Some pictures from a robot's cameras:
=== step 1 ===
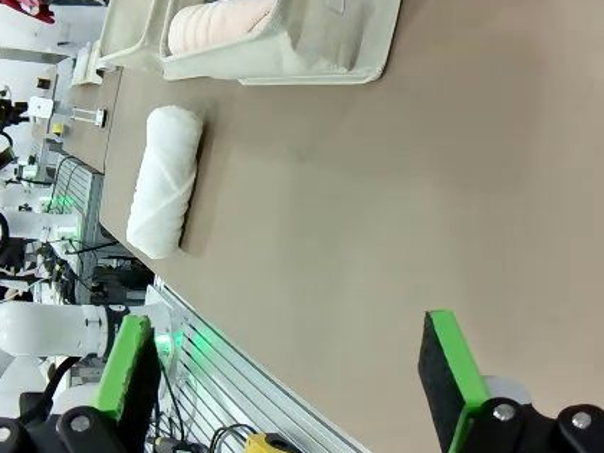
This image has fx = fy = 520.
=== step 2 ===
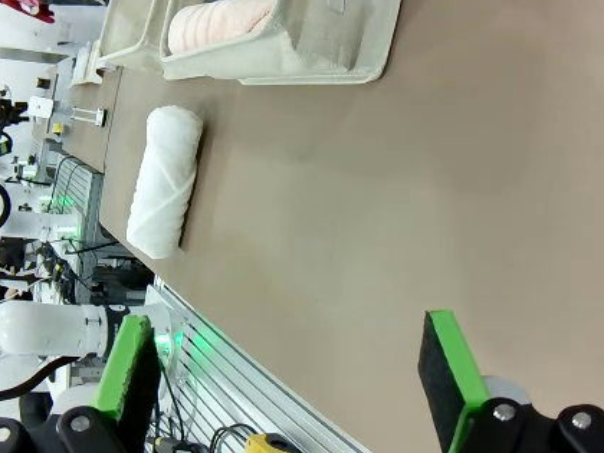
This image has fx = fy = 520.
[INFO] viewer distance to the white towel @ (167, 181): 70.9 cm.
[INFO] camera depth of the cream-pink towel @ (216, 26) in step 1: 50.1 cm.
